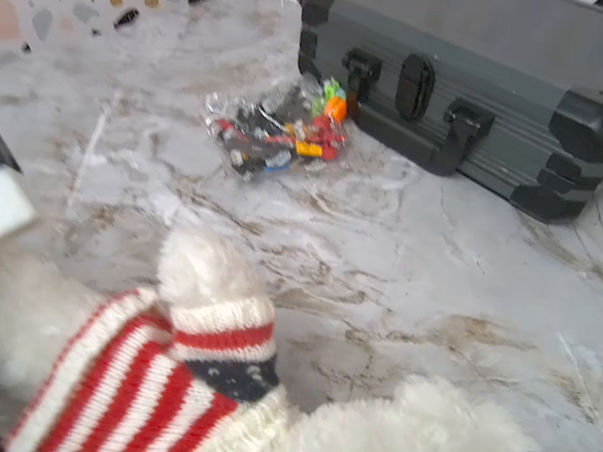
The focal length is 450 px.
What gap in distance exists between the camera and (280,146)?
42.0 cm

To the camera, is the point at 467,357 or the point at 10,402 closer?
the point at 10,402

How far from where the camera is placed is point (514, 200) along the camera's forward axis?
405 millimetres

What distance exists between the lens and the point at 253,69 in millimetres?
575

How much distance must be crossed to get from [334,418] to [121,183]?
31.9cm

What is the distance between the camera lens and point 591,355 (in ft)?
1.021

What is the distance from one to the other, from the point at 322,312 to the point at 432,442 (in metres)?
0.163

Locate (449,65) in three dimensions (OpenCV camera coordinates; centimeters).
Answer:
(12.1, -12.4, 40.3)

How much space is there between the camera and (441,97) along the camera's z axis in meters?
0.418

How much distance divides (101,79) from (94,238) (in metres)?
0.263

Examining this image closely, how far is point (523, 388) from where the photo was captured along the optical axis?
11.40 inches

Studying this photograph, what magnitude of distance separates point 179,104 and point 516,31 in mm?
336

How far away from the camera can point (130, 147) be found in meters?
0.445

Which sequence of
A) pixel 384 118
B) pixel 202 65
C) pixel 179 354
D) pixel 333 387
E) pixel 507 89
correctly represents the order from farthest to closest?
pixel 202 65
pixel 384 118
pixel 507 89
pixel 333 387
pixel 179 354

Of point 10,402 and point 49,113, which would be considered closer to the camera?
point 10,402

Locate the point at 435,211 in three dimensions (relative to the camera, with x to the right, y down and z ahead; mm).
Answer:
(114, -9, 405)

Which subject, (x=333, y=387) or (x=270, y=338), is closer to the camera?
(x=270, y=338)

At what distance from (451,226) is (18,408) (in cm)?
33.4

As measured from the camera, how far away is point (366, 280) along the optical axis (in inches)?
13.54

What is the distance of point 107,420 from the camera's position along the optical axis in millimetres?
167

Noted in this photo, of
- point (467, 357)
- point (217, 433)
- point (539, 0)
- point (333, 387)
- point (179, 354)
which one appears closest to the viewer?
point (217, 433)

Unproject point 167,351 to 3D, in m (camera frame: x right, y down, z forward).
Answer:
(-0.056, 0.049, 0.180)

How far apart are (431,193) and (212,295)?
0.944 feet
